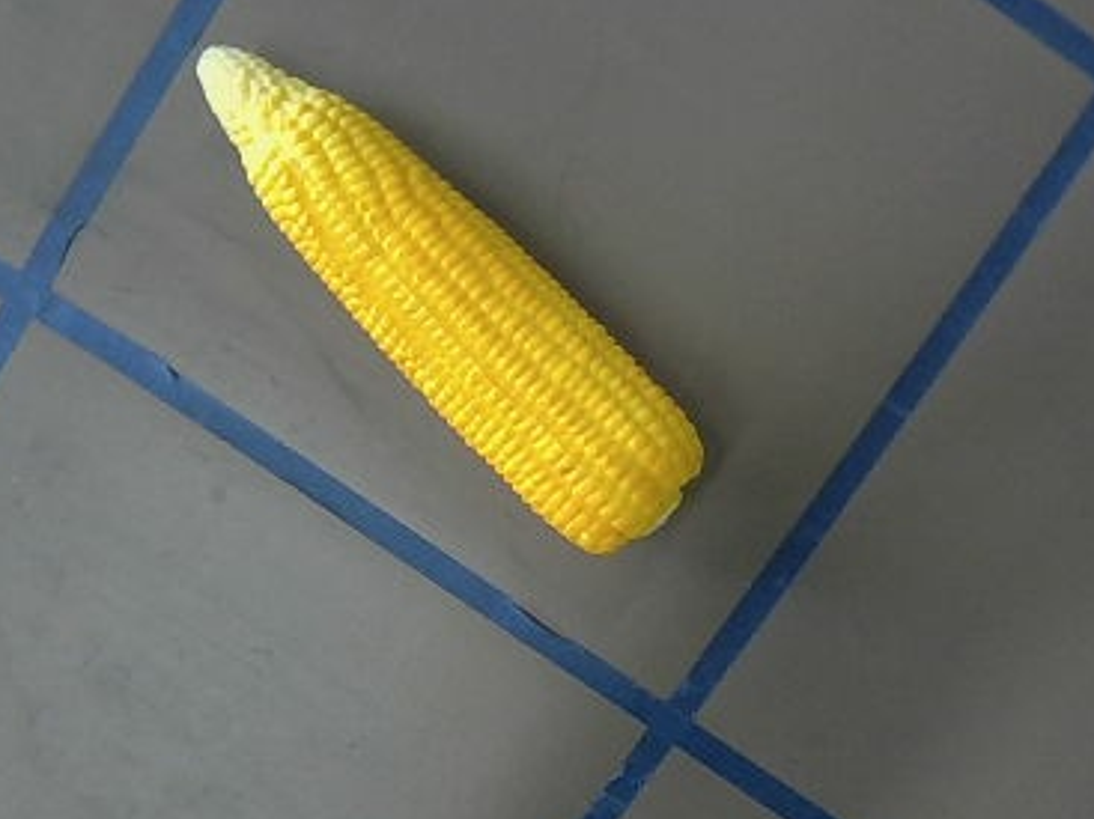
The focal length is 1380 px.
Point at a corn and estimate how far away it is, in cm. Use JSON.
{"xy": [502, 349], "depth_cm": 37.7}
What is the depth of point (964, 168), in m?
0.41
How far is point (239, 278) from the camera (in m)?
0.42
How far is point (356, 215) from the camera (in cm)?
37.5
